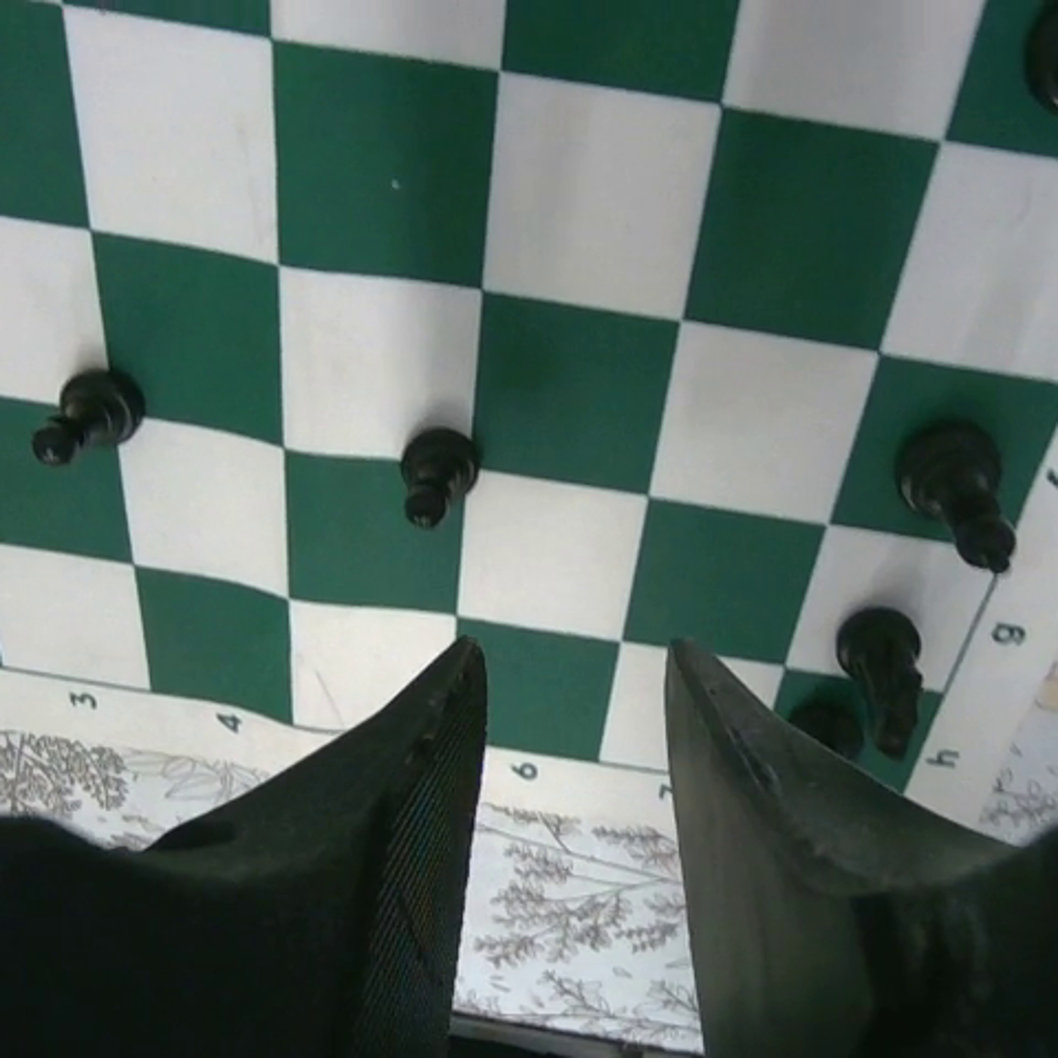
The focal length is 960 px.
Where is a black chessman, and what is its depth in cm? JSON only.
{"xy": [439, 463], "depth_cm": 18.5}
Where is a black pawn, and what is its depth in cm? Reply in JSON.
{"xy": [95, 419], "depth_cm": 18.3}
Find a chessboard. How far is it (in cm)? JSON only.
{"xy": [679, 243], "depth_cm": 16.8}
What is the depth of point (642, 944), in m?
0.268
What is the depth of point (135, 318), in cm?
18.2
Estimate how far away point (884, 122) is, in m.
0.155
